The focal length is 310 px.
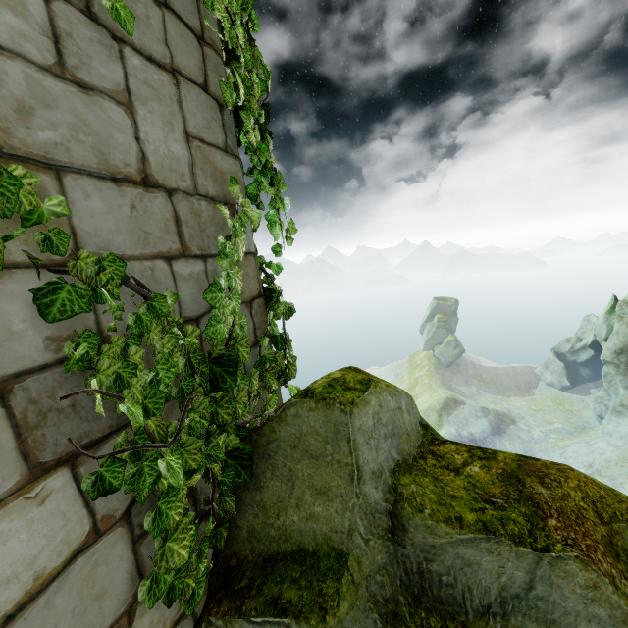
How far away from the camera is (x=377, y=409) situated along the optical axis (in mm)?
1706

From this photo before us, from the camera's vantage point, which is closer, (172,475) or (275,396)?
(172,475)

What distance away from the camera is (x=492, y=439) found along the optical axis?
59.8 meters

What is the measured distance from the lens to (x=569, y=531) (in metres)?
1.33

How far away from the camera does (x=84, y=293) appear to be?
1.24 meters

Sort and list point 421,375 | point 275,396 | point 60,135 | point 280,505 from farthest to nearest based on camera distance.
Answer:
point 421,375, point 275,396, point 280,505, point 60,135

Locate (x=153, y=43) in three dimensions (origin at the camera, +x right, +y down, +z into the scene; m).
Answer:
(-0.86, -1.45, 1.68)

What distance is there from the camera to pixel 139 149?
155 cm

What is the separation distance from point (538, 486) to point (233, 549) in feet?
5.40

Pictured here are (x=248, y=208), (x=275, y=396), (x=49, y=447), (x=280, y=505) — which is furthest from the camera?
(x=275, y=396)

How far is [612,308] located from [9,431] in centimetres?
8120

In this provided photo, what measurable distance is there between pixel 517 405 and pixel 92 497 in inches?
3389

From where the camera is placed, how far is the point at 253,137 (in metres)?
2.08

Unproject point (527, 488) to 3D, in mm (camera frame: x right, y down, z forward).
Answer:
(1059, 865, 1559)

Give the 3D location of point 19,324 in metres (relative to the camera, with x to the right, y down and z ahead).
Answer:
(-0.99, 0.03, 1.05)

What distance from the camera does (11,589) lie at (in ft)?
3.24

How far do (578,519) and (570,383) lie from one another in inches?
3444

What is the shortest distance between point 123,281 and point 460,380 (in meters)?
87.0

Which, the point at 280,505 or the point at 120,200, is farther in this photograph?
the point at 280,505

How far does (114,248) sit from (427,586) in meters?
2.10

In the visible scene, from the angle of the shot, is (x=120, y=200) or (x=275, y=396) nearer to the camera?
(x=120, y=200)

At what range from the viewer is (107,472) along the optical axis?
108 centimetres

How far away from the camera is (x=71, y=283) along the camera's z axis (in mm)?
1209
